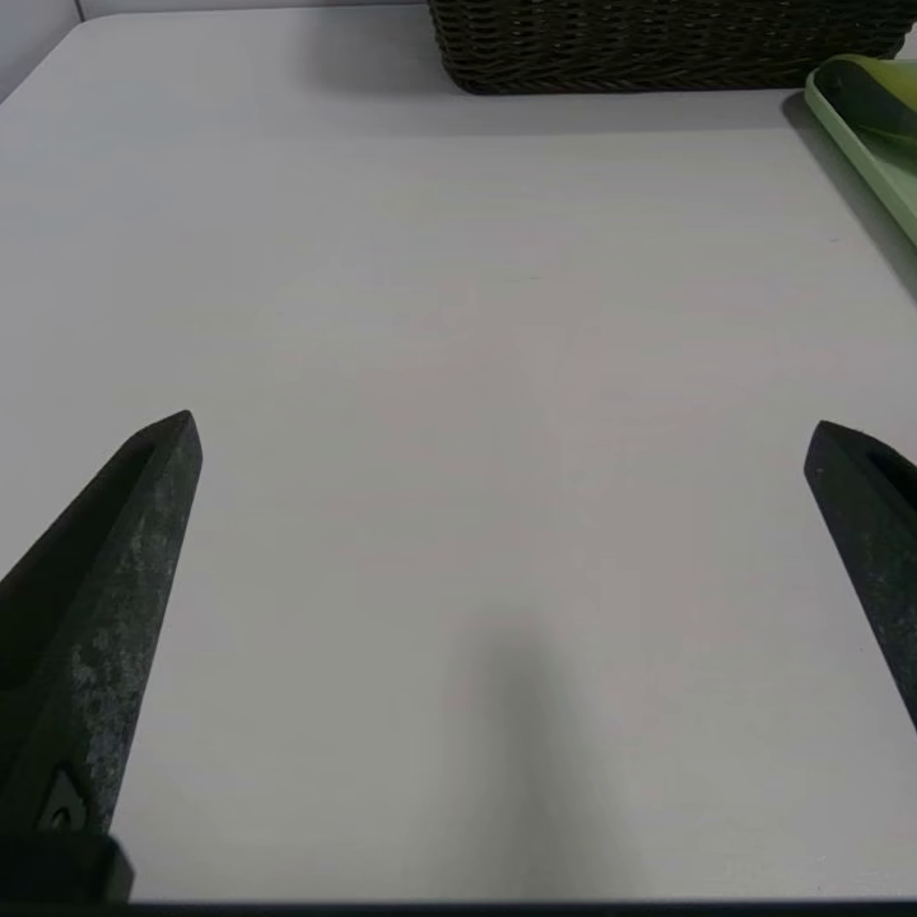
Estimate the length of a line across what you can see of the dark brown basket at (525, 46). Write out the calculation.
True size ≈ 23.4 cm
Opposite edges: (441, 47), (899, 47)
Size in the image = 899 - 441 = 458 px
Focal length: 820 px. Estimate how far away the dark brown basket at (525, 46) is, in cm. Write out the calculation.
Depth = focal length * true size / size in the image = 820 * 23.4 / 458 = 41.9 cm
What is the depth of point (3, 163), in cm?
39.9
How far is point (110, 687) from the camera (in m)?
0.087
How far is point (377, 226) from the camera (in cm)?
34.2
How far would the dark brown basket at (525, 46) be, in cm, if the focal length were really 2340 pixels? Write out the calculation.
Depth = focal length * true size / size in the image = 2340 * 23.4 / 458 = 119.6 cm
